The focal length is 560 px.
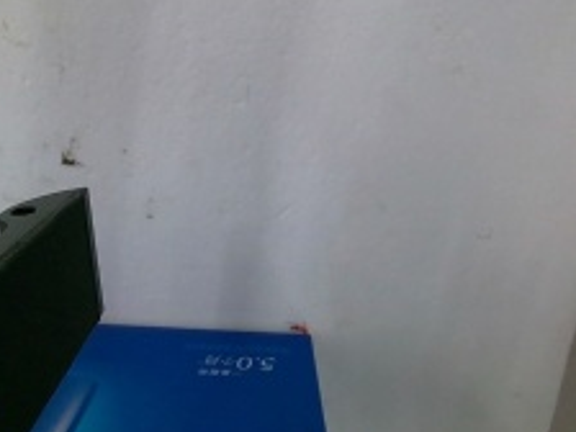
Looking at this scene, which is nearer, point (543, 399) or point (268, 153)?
point (268, 153)

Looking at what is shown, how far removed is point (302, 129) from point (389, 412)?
162 mm

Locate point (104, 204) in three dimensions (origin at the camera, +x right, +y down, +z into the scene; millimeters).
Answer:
(-85, -6, 260)

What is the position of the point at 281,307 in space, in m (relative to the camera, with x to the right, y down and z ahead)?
(-0.003, 0.046, 0.282)

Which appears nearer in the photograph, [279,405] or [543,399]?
[279,405]

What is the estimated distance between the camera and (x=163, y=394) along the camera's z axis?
0.23 m

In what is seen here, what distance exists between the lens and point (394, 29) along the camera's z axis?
24.2cm

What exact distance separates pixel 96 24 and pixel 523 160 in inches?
8.01

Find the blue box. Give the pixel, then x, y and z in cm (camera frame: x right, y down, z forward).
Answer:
(178,420), at (-4.2, 7.8, 21.6)

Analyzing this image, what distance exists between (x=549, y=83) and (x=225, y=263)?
0.17m

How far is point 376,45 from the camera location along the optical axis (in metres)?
0.24

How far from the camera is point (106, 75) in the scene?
242mm

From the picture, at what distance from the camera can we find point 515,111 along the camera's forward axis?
257mm

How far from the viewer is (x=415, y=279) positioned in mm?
280

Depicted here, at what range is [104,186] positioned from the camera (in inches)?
10.14

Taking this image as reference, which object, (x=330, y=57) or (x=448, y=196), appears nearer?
(x=330, y=57)

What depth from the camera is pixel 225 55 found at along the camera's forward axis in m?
0.24

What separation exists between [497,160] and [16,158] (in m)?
0.22
